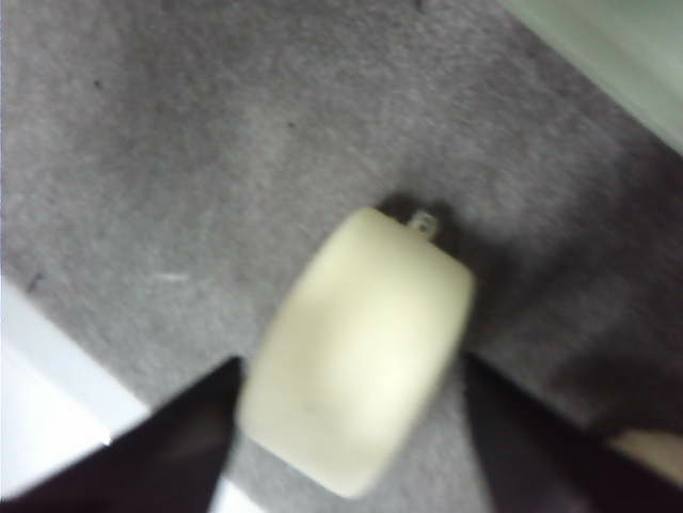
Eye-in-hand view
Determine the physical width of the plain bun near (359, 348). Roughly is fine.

Roughly 4cm.

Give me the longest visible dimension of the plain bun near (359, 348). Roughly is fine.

Somewhere around 6cm.

